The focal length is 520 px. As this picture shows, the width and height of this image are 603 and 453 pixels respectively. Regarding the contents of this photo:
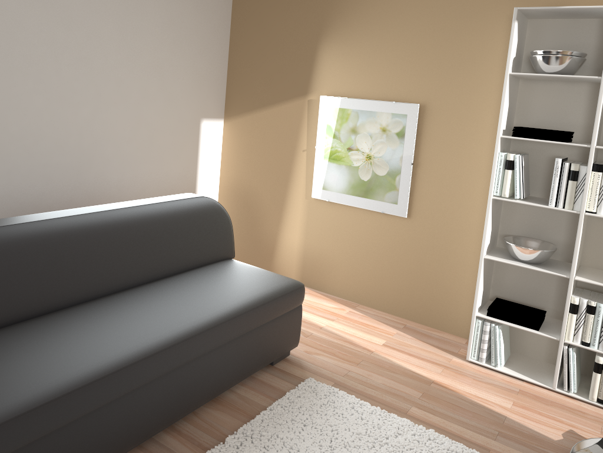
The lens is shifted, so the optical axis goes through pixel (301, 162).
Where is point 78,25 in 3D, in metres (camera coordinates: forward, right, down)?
(3.38, -1.45, -0.89)

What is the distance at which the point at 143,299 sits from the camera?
8.35 feet

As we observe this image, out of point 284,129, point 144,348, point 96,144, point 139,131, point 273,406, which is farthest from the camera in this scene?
point 284,129

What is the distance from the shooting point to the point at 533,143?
128 inches

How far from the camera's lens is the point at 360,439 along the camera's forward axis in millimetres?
2346

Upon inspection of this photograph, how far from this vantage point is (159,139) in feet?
13.4

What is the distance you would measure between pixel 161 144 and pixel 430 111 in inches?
81.7

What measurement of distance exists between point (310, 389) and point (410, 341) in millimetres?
996

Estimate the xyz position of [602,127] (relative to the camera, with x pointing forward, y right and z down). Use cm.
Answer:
(302, 175, -20)

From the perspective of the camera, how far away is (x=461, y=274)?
3.55 m

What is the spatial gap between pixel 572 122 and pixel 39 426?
3.07m

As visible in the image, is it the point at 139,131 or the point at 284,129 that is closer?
the point at 139,131

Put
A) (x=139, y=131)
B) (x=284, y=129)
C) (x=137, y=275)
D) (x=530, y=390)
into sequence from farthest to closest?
1. (x=284, y=129)
2. (x=139, y=131)
3. (x=530, y=390)
4. (x=137, y=275)

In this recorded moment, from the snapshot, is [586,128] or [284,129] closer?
[586,128]

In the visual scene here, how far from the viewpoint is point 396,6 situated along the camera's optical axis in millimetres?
3709

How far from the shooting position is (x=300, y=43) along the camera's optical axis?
4170 mm

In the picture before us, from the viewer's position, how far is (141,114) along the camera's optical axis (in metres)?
3.90

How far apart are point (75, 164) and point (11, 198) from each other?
0.46m

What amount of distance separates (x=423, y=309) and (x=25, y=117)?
2.94 metres

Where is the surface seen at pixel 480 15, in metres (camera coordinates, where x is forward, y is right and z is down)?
(3.39, 1.17, -0.96)

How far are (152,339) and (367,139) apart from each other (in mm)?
2215

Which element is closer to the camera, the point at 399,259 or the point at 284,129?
the point at 399,259

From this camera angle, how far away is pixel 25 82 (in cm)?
314
